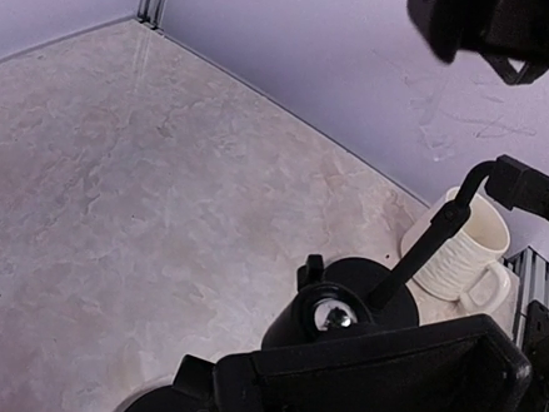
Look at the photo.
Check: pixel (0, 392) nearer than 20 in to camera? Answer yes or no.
Yes
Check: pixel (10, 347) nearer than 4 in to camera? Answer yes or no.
No
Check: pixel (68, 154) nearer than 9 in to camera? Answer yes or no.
No
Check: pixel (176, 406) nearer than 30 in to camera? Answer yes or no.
Yes
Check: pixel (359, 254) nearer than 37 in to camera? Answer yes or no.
Yes
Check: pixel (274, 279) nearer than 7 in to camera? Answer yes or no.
No
